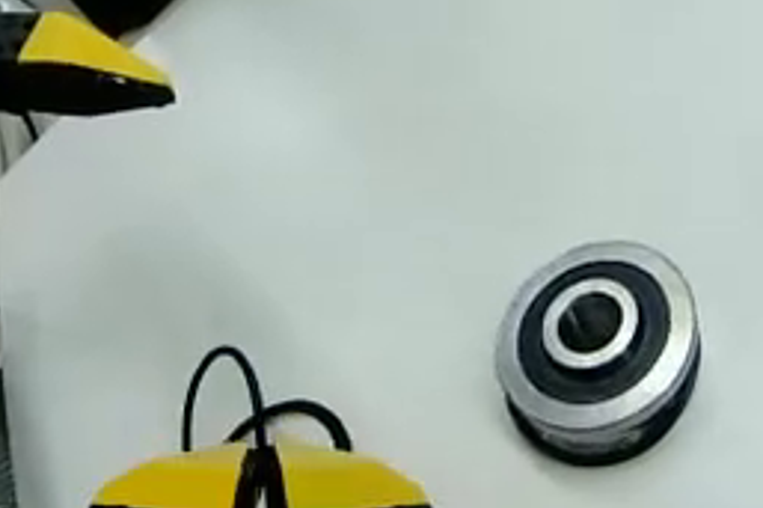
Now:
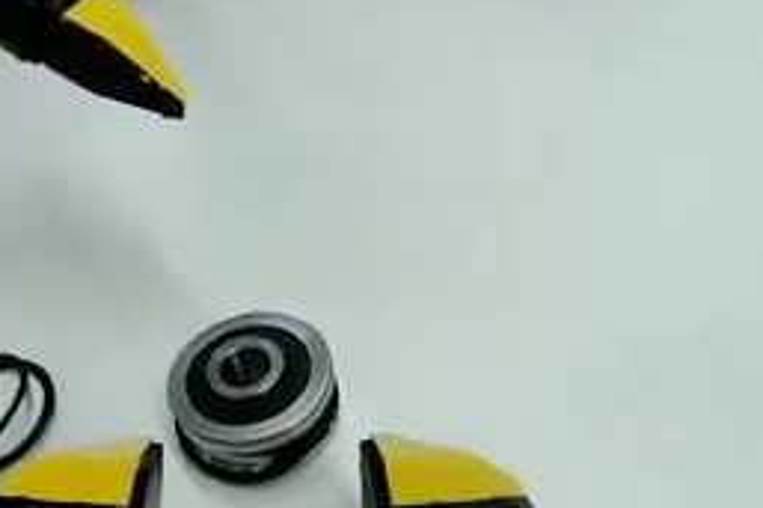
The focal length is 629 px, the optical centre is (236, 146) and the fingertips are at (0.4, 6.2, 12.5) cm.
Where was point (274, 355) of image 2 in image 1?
[624, 300]
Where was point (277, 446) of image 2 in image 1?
[653, 409]
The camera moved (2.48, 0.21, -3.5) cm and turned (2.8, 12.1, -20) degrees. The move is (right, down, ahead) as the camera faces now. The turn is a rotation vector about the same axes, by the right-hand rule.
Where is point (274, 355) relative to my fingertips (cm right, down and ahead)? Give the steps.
Same point in image 1: (624, 300)
Lens distortion: too large to triangulate
Depth ≈ 14.6 cm
Right of the camera = (x - centre x) × depth / focal length = (274 - 236) × 14.6 / 629 = 0.9 cm
Down from the camera = (y - centre y) × depth / focal length = (355 - 146) × 14.6 / 629 = 4.9 cm
Offset = (right, down, depth) - fingertips = (0.9, 4.9, 14.6) - (0.4, 6.2, 12.5) = (0.5, -1.3, 2.1) cm
Would the fingertips close on that exact spot? no
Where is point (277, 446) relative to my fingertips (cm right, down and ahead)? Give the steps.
Same point in image 1: (653, 409)
Lens distortion: too large to triangulate
Depth ≈ 13.3 cm
Right of the camera ≈ 0.9 cm
Down from the camera ≈ 6.9 cm
Offset = (right, down, depth) - fingertips = (0.9, 6.9, 13.3) - (0.4, 6.2, 12.5) = (0.5, 0.7, 0.8) cm
Would the fingertips close on that exact spot? maybe
